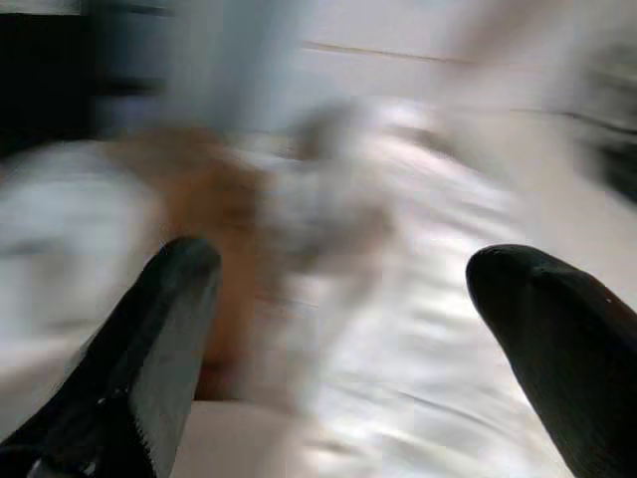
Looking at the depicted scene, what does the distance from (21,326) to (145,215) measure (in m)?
0.06

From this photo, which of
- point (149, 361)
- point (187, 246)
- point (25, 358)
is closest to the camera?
point (149, 361)

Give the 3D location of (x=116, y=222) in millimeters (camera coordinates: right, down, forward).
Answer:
(-79, -5, 160)

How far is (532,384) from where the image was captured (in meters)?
0.08

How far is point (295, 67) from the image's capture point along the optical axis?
268mm

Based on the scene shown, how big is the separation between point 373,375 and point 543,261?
104 millimetres

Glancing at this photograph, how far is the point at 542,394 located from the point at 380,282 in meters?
0.10

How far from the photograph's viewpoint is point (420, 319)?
183mm

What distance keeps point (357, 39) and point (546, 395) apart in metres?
0.25

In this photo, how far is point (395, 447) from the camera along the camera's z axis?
161 mm

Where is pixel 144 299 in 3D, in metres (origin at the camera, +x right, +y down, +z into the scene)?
(-0.030, 0.011, 0.070)

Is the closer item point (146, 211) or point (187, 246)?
point (187, 246)

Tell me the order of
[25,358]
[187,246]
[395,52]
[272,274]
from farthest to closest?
[395,52], [272,274], [25,358], [187,246]

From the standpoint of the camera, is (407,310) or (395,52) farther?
(395,52)

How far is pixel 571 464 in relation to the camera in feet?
0.23

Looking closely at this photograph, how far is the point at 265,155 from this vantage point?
0.27 metres

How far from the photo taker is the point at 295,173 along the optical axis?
0.744 ft

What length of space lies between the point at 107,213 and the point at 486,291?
142mm

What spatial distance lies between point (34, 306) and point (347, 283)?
11.5cm

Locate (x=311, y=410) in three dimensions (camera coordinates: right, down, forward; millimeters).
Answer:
(-2, 72, 165)

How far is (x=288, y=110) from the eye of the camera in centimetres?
29.9

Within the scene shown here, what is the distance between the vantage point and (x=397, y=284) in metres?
0.18

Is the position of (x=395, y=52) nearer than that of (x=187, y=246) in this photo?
No
